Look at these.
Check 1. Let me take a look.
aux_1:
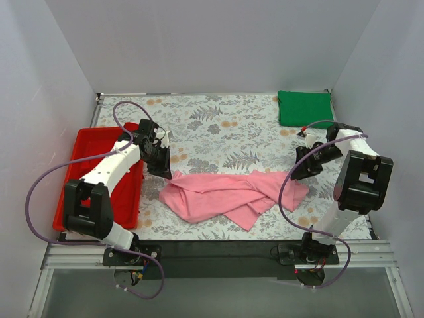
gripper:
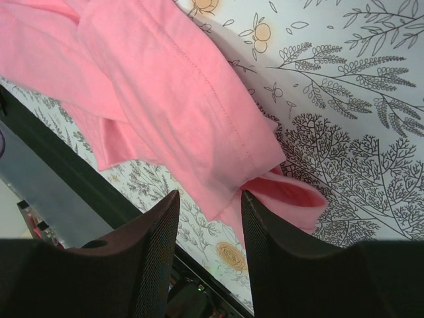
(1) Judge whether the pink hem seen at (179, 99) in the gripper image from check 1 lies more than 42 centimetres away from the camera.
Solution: No.
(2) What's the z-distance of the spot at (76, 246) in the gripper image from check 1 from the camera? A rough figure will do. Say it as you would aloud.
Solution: Seventy-one centimetres.
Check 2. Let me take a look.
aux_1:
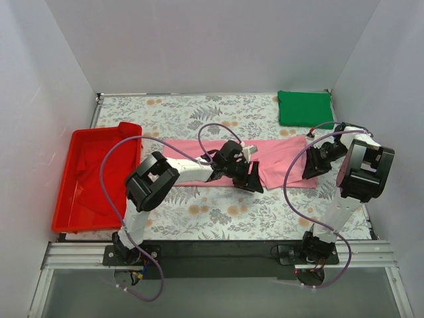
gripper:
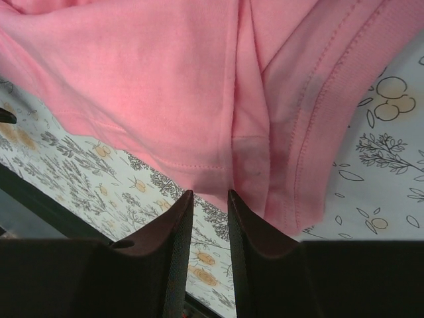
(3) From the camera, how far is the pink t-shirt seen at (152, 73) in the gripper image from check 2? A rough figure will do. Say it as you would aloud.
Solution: Twelve centimetres.
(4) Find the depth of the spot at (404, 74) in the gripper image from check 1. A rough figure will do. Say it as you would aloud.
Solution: Twelve centimetres.
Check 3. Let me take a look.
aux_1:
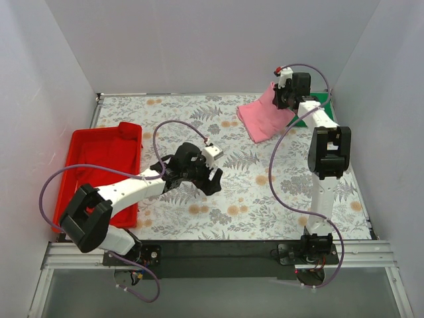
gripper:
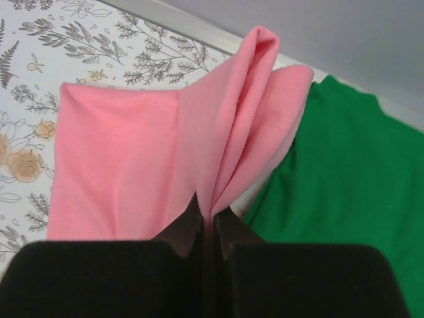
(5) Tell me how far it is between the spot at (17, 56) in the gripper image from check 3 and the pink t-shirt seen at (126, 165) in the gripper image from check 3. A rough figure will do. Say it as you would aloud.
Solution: Sixteen centimetres.
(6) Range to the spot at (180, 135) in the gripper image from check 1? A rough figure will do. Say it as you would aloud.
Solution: Eighteen centimetres.
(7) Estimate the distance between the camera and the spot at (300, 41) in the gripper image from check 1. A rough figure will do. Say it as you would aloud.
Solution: Fourteen centimetres.
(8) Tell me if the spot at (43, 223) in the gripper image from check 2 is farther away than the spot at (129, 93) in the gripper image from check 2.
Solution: Yes.
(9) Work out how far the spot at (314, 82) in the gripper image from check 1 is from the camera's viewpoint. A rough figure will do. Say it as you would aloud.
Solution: Fifteen centimetres.
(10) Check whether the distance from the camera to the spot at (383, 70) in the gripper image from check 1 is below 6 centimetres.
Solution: No.
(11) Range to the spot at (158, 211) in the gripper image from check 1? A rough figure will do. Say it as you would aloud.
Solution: Eleven centimetres.
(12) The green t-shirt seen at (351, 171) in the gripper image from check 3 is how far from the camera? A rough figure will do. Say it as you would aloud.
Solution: Twenty-two centimetres.
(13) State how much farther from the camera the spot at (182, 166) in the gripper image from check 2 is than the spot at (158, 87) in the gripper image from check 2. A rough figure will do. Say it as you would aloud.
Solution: Two centimetres.
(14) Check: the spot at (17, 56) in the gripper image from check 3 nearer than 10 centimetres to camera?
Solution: No.
